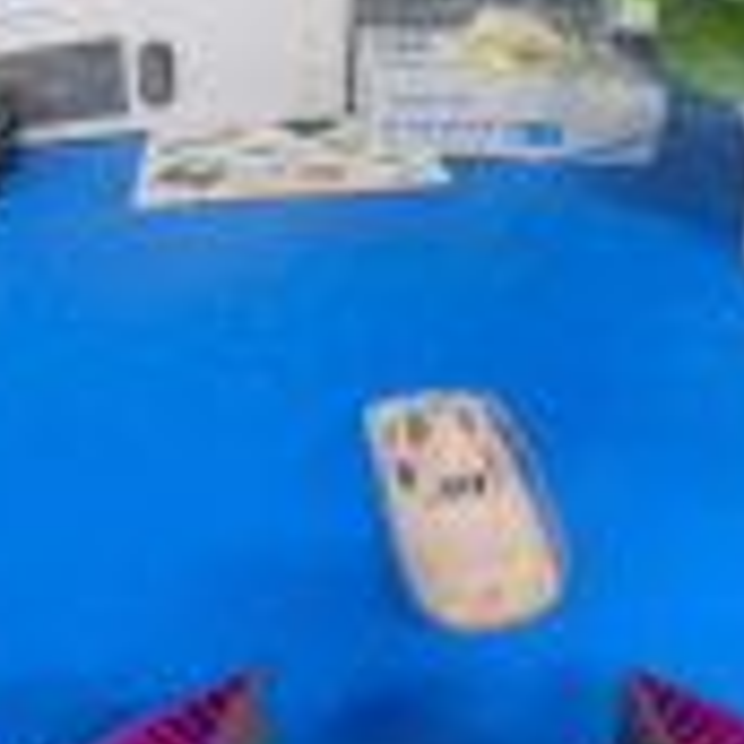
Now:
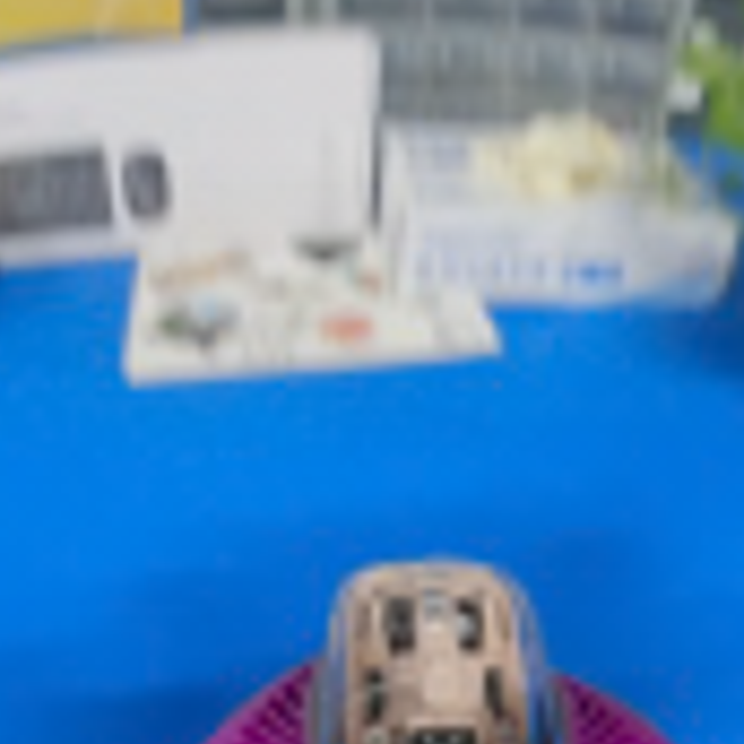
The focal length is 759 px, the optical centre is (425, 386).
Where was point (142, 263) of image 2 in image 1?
[151, 137]
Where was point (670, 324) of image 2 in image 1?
[608, 175]
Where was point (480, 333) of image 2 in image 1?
[435, 175]
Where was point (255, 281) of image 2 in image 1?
[247, 147]
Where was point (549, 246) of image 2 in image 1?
[496, 109]
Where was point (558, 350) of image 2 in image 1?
[507, 194]
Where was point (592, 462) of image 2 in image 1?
[528, 259]
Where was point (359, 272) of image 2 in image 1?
[335, 139]
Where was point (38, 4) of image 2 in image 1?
out of view
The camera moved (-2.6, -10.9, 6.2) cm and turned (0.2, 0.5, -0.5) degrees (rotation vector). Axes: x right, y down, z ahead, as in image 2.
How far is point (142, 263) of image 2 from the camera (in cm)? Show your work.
In image 1: (151, 137)
Lens distortion: too large to triangulate
Depth ≈ 47.5 cm
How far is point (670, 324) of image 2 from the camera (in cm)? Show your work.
In image 1: (608, 175)
Lens distortion: too large to triangulate
Depth ≈ 47.0 cm
